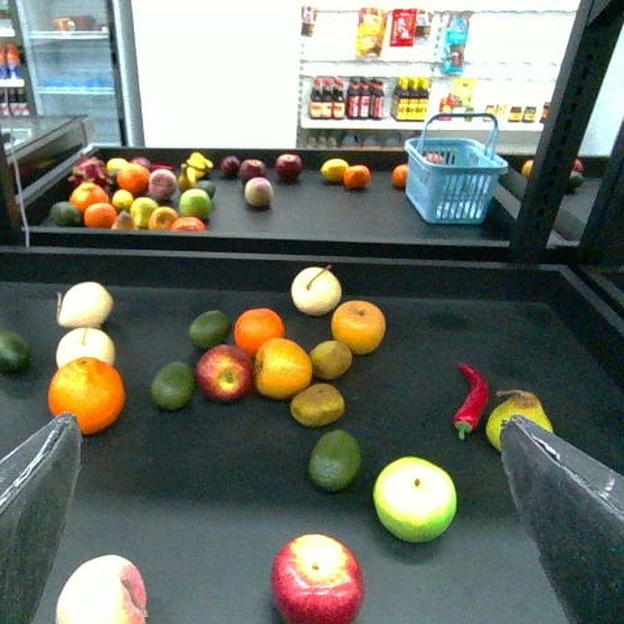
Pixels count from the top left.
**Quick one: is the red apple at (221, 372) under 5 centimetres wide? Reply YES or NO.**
NO

